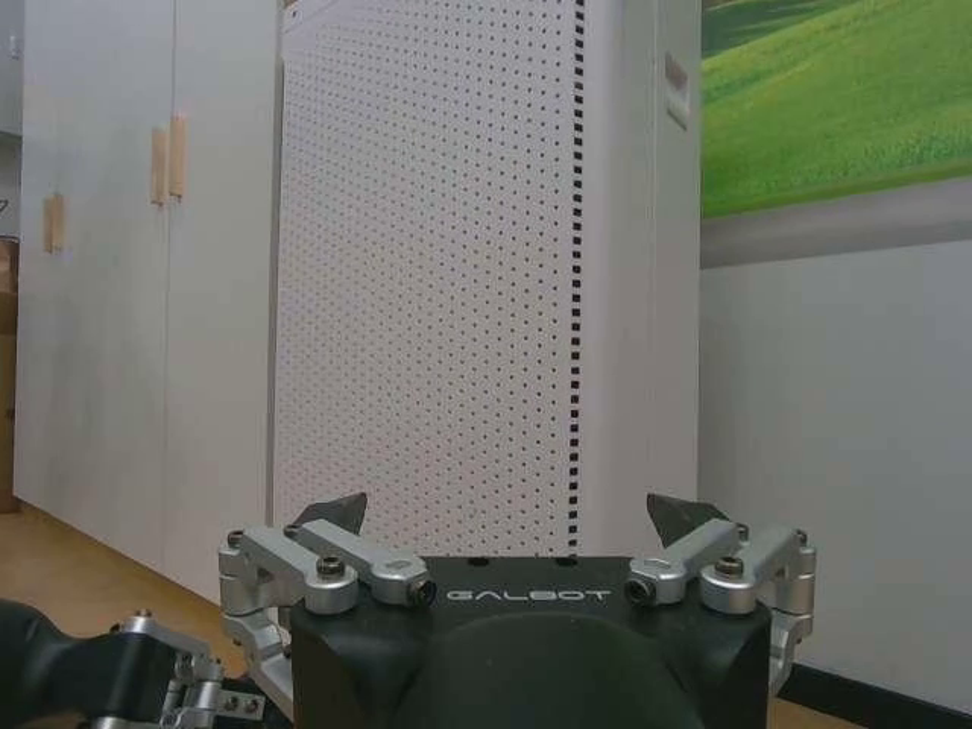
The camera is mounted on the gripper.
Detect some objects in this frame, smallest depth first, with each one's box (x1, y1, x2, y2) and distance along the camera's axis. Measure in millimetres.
- white pegboard panel: [273, 0, 583, 554], 698 mm
- green landscape picture: [703, 0, 972, 217], 918 mm
- white cabinet: [15, 0, 278, 597], 1291 mm

